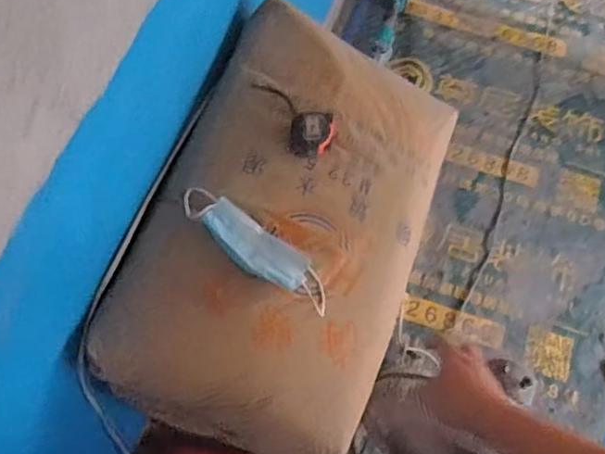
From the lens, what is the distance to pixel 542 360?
4.850 feet

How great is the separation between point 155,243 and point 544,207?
1183 mm

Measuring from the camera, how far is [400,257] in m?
0.924

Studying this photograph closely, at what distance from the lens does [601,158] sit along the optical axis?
65.53 inches

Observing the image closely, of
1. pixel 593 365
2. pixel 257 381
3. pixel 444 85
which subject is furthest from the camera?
pixel 444 85

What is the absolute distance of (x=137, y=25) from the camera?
71.7cm

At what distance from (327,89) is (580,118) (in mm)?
1051

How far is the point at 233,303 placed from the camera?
0.814 meters

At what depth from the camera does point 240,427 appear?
0.859m

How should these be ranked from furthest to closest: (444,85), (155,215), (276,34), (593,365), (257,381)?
(444,85) → (593,365) → (276,34) → (155,215) → (257,381)

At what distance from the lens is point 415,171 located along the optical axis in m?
0.957

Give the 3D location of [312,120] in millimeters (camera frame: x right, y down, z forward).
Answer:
(15, -158, 890)

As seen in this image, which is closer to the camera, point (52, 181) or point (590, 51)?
point (52, 181)

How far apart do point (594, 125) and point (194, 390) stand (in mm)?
1400

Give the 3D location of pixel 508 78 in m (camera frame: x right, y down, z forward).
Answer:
(0.653, -0.472, 1.887)

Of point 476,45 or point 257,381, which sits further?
point 476,45

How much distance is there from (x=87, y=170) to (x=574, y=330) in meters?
1.283

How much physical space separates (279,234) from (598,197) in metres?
1.169

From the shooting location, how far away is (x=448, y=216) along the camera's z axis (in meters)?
1.582

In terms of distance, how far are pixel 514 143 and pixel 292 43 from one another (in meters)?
1.005

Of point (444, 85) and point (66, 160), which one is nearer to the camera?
point (66, 160)

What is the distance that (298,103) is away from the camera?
94.9 cm

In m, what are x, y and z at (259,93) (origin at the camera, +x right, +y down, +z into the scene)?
(-0.067, -0.210, 0.942)
